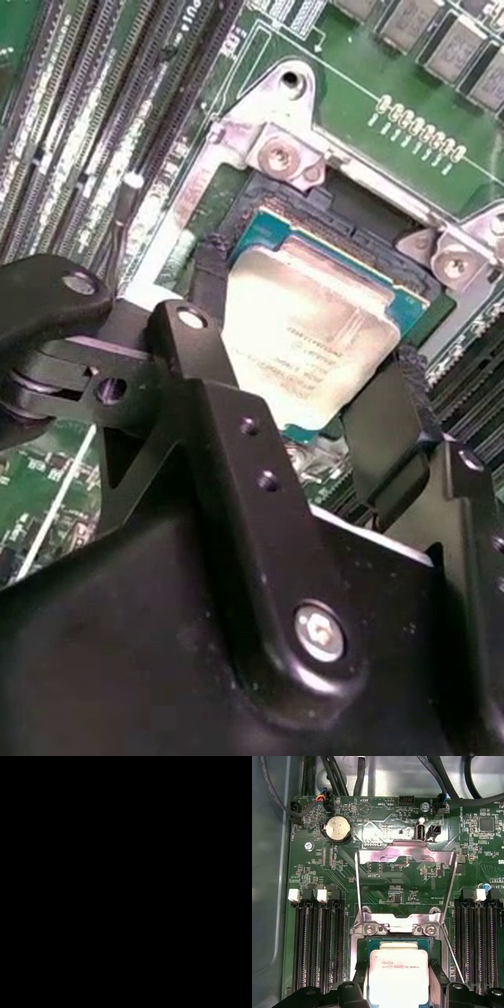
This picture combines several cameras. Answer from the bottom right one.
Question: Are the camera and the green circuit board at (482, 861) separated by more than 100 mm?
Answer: yes

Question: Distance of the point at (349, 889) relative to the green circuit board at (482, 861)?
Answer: approx. 111 mm

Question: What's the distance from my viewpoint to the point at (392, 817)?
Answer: approx. 173 mm

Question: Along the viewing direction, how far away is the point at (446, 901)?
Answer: approx. 164 mm

